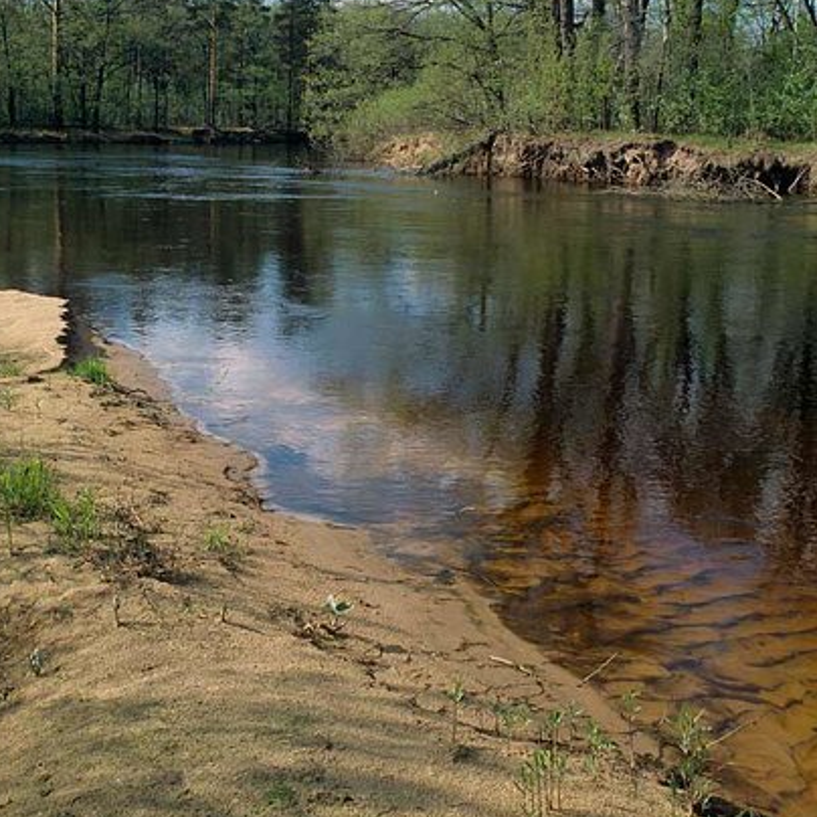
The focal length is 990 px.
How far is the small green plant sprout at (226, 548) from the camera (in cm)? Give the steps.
Edges: (223, 520), (223, 568)
True span: about 24.1 cm
Span in the image = 568 - 520 = 48 px
Distance = focal length * true span / span in the image = 990 * 24.1 / 48 = 497.1 cm
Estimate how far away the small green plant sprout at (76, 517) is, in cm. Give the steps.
Edges: (78, 492), (78, 549)
True span: about 26.2 cm
Span in the image = 549 - 492 = 57 px
Distance = focal length * true span / span in the image = 990 * 26.2 / 57 = 455.1 cm
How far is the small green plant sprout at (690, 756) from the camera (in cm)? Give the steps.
Edges: (685, 708), (685, 792)
True span: about 31.1 cm
Span in the image = 792 - 708 = 84 px
Distance = focal length * true span / span in the image = 990 * 31.1 / 84 = 366.5 cm
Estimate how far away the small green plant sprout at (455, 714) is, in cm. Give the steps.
Edges: (453, 683), (458, 748)
True span: about 23.8 cm
Span in the image = sqrt((458 - 453)^2 + (748 - 683)^2) = 65 px
Distance = focal length * true span / span in the image = 990 * 23.8 / 65 = 362.5 cm
